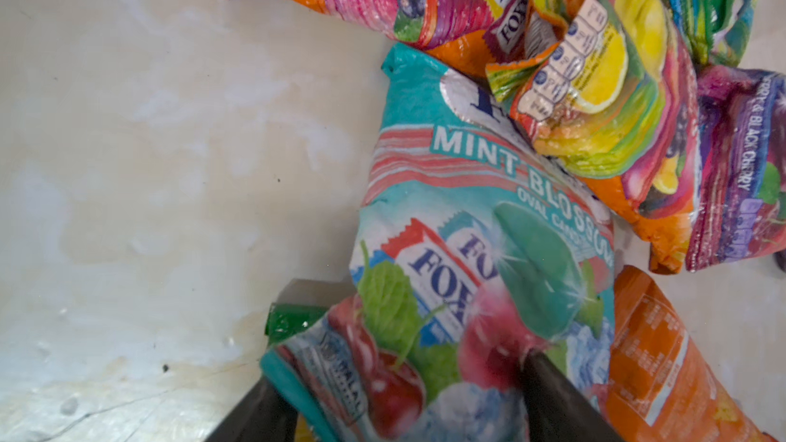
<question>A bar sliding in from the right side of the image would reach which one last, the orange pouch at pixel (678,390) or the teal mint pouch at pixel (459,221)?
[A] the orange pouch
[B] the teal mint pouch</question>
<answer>[B] the teal mint pouch</answer>
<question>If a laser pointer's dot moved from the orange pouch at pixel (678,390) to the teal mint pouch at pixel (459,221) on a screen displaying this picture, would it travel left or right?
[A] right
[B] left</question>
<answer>[B] left</answer>
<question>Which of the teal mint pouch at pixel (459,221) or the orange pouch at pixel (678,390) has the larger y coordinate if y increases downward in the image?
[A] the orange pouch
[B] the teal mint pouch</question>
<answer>[A] the orange pouch</answer>
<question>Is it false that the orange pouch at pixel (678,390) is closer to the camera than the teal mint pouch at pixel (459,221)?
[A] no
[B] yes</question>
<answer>[B] yes</answer>
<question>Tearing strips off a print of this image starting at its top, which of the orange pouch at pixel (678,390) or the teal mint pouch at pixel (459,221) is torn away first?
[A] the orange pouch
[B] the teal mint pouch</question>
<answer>[B] the teal mint pouch</answer>
